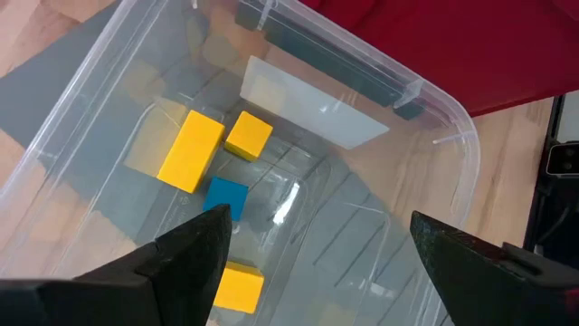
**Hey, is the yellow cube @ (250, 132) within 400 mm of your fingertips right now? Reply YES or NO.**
YES

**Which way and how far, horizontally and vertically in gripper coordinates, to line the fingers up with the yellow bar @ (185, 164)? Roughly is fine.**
95 mm to the left, 23 mm down

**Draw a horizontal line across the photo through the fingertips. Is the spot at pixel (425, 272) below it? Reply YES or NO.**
YES

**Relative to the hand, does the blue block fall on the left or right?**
left

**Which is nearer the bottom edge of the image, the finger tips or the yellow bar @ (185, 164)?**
the finger tips

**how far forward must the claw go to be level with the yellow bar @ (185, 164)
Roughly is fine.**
~123 mm

